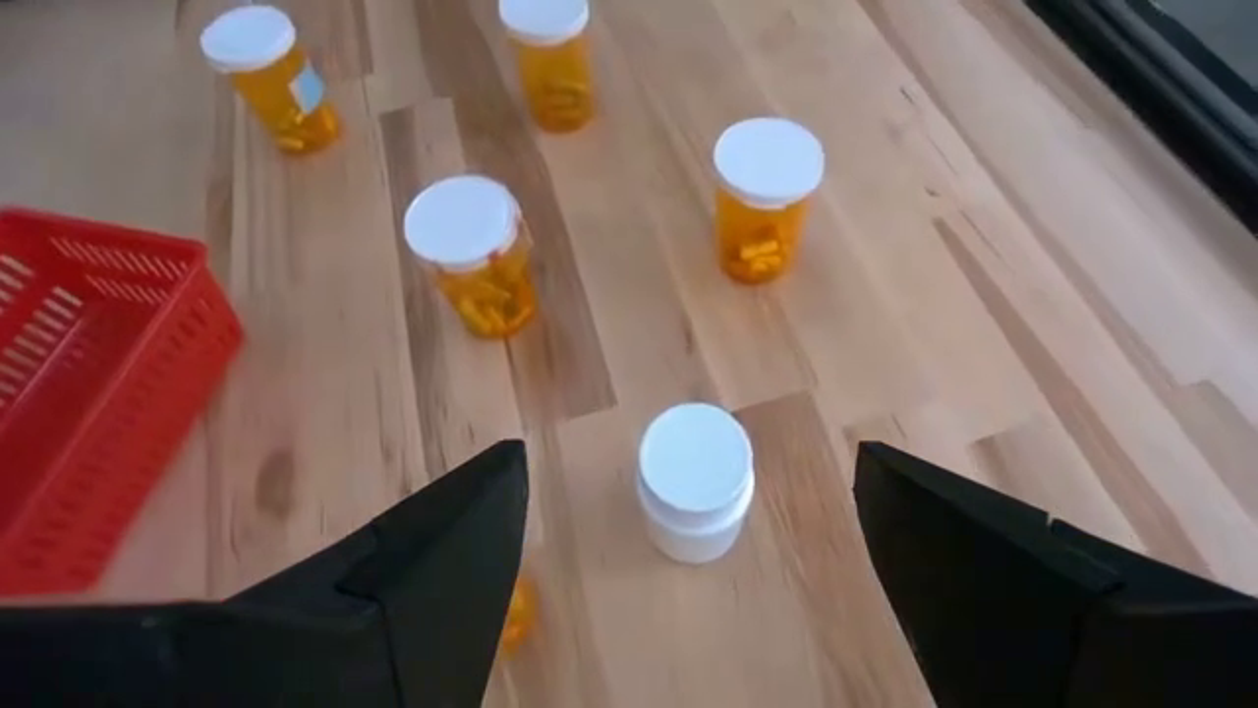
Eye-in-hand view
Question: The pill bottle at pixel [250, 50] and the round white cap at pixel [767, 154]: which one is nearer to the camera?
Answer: round white cap

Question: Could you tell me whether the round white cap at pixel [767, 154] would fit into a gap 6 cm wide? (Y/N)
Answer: Y

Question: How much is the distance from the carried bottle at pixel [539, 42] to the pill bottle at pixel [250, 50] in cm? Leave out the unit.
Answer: 14.6

